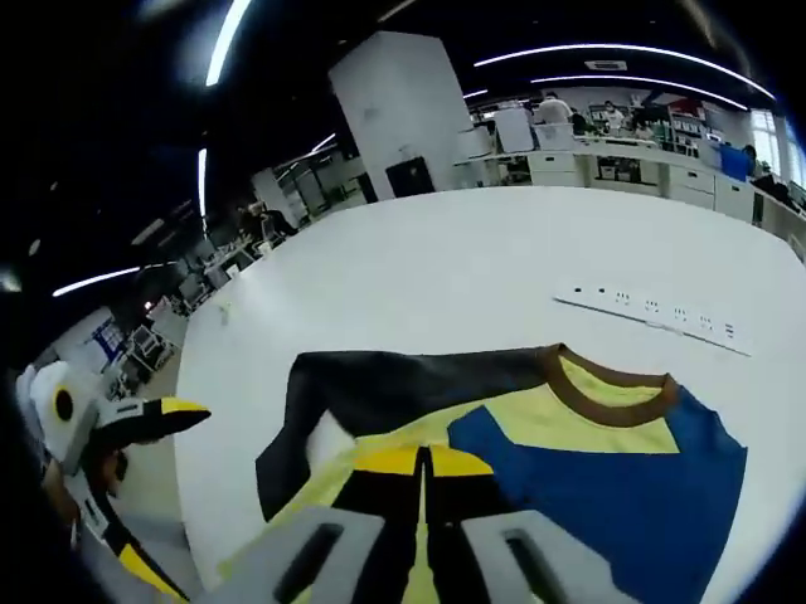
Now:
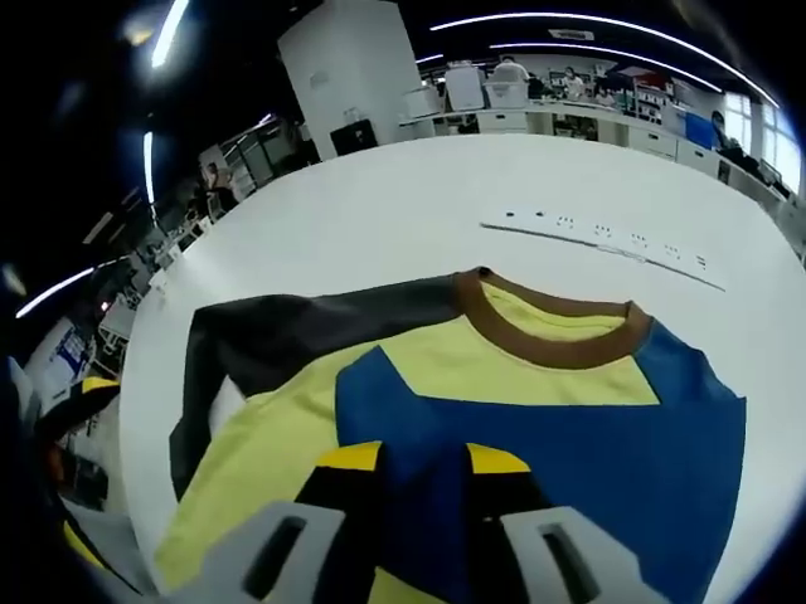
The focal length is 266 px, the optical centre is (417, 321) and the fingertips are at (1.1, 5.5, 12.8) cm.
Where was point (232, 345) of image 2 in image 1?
[339, 390]
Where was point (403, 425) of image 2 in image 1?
[503, 466]
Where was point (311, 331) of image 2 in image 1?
[424, 388]
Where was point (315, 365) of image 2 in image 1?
[429, 417]
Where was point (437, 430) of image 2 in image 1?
[526, 469]
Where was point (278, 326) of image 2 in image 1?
[390, 380]
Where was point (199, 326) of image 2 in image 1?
[302, 368]
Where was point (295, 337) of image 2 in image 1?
[408, 392]
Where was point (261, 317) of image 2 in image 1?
[372, 371]
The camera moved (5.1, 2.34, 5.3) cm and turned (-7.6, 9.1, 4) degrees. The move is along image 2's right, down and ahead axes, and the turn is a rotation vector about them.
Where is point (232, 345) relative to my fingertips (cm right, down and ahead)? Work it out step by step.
Same point in image 1: (339, 390)
Lens distortion: too large to triangulate
Estimated depth ≈ 19.8 cm
Right of the camera ≈ -16.8 cm
Down from the camera ≈ 2.1 cm
From the fingertips = (right, down, depth) − fingertips = (-16.8, 2.1, 19.8) − (1.1, 5.5, 12.8) = (-17.9, -3.4, 7.0) cm
Would the fingertips close on that exact spot? no
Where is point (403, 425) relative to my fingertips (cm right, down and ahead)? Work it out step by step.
Same point in image 1: (503, 466)
Lens distortion: too large to triangulate
Estimated depth ≈ 13.4 cm
Right of the camera ≈ -0.7 cm
Down from the camera ≈ 5.6 cm
From the fingertips = (right, down, depth) − fingertips = (-0.7, 5.6, 13.4) − (1.1, 5.5, 12.8) = (-1.8, 0.1, 0.6) cm
Would the fingertips close on that exact spot? maybe
